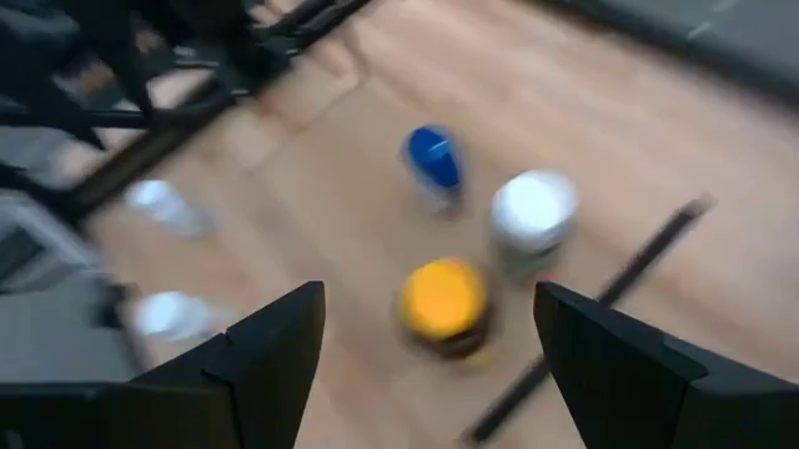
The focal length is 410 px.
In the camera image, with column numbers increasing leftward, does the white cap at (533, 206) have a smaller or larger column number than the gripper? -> smaller
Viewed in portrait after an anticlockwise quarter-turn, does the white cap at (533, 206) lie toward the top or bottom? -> top
